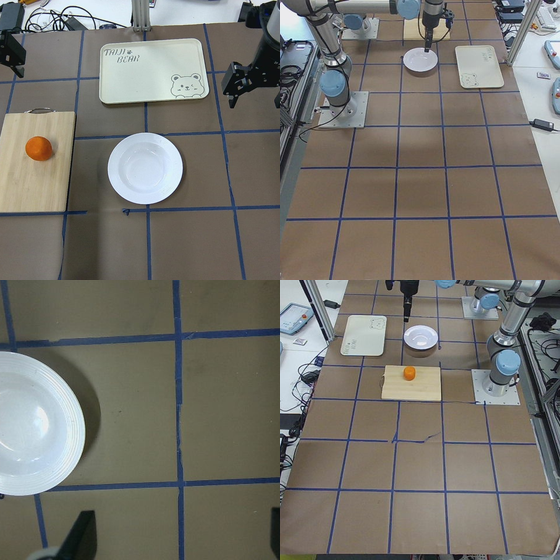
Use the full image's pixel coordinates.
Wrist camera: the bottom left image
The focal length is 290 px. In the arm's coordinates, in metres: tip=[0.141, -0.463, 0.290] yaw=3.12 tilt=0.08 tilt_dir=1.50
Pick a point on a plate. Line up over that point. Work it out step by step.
Plate: at (20, 423)
Where the gripper would land: (168, 413)
Offset right in the image ≈ -0.232 m
Offset up in the image ≈ -0.010 m
Image right, in the arm's axes = (cos(yaw), sin(yaw)) = (cos(3.12), sin(3.12)) = (-1.000, 0.022)
Image up, in the arm's axes = (-sin(yaw), cos(yaw)) = (-0.022, -1.000)
Move = offset right * image right + offset up * image up = -0.232 * (-1.000, 0.022) + (-0.010) * (-0.022, -1.000) = (0.232, 0.005) m
Goal = tip + move = (0.141, -0.463) + (0.232, 0.005) = (0.373, -0.458) m
Distance to move = sqrt(0.232^2 + 0.005^2) = 0.232 m
Lined up to begin with (within 0.02 m)? 0.232 >= 0.02, so no
